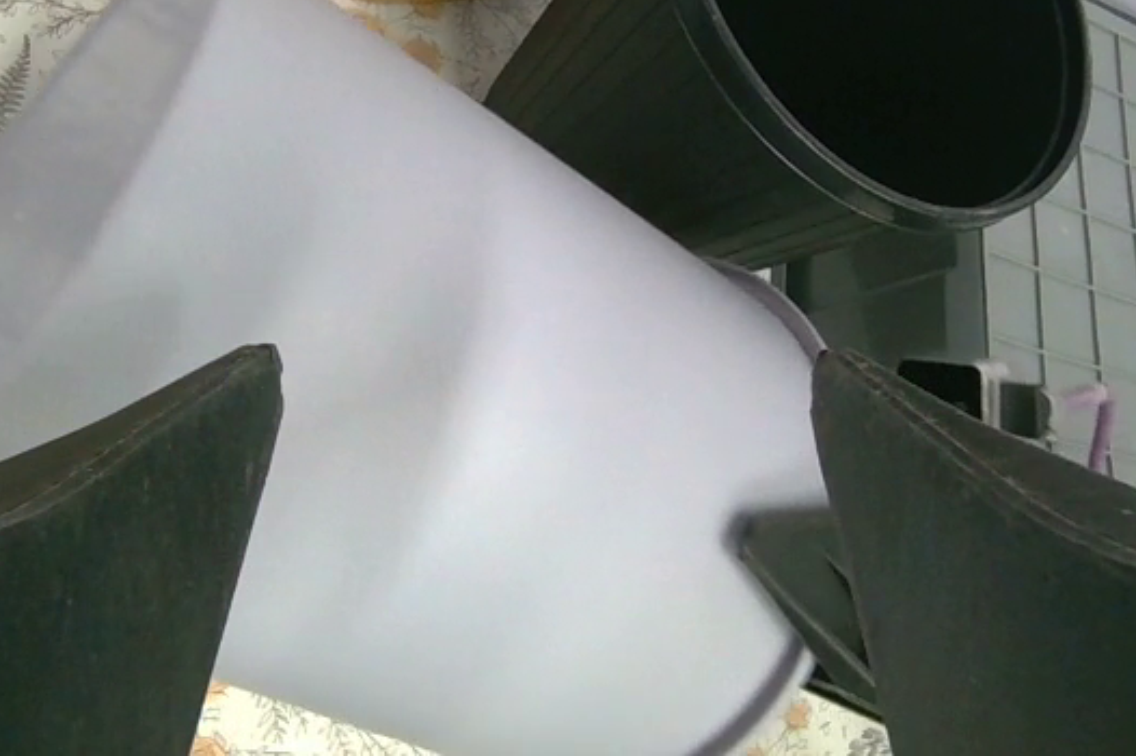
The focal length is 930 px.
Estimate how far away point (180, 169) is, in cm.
20.5
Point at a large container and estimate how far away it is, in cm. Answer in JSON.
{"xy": [249, 189], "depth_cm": 21.2}
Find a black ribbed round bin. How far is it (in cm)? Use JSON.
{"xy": [795, 65], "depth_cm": 55.0}
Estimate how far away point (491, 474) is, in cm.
23.9
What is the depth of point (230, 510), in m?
0.13
